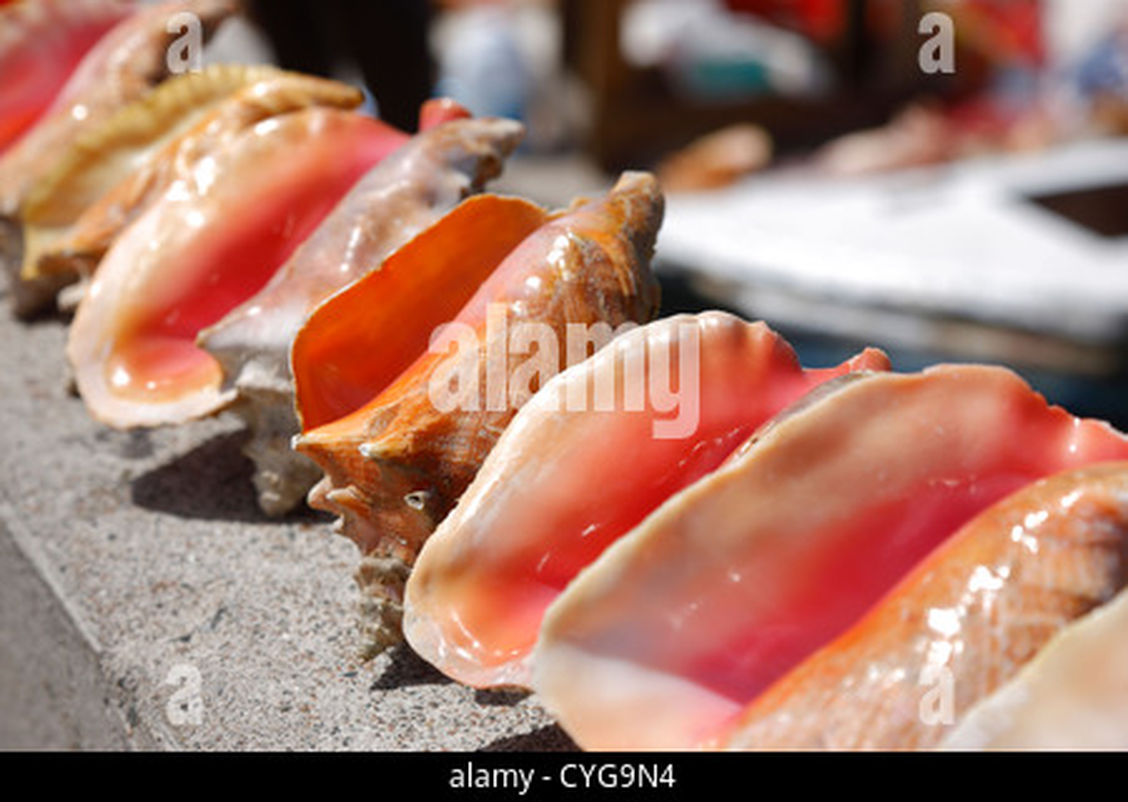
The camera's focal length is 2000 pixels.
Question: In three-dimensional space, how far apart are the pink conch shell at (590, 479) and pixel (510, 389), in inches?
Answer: Approximately 2.6 inches.

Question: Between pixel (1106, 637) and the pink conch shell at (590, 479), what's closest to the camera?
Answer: Pixel (1106, 637).

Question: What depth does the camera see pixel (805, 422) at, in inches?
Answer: Approximately 26.9 inches.

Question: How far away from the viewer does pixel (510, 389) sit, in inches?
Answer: Approximately 30.2 inches.

